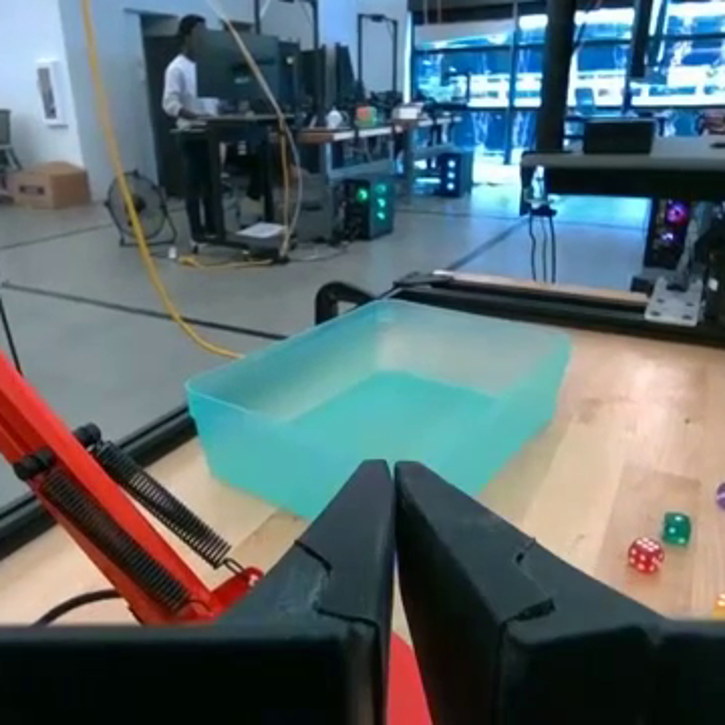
1. Output the position of the red die minus the position of the fingertips, along camera axes x right, y up, z forward, in inches.
[6.3, -3.2, 9.6]
